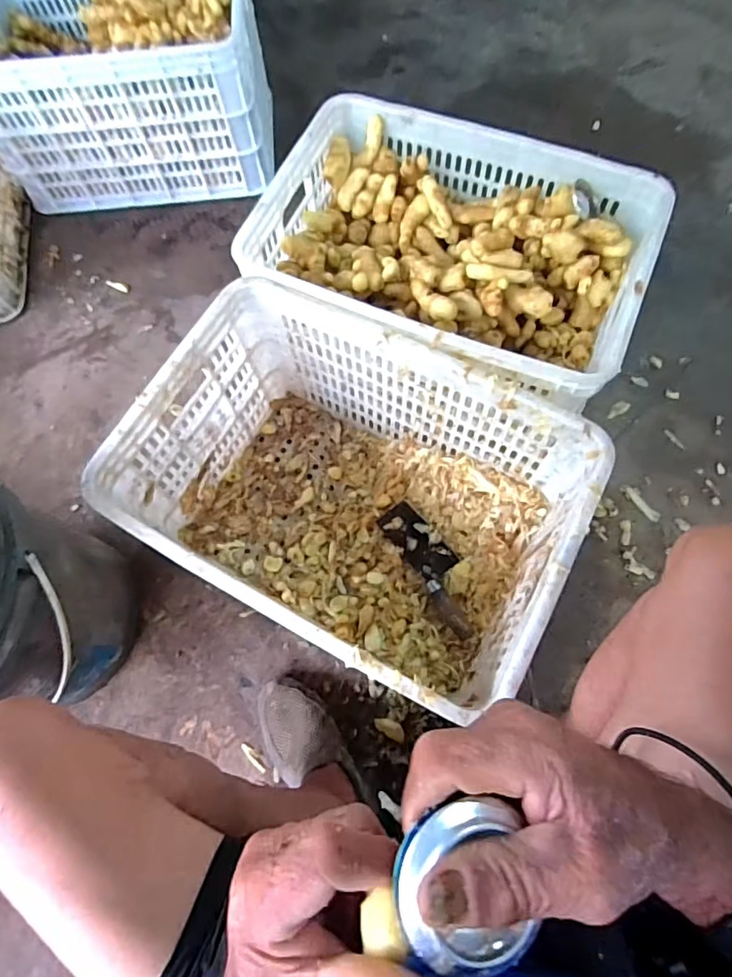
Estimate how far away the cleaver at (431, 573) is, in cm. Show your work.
Opposite edges: (389, 507), (471, 635)
Actual size ≈ 22.8 cm
Size in pixels = sqrt((471 - 389)^2 + (635 - 507)^2) = 152 px
Focal length ≈ 520 px
Distance = focal length * actual size / size in pixels = 520 * 22.8 / 152 = 78.0 cm
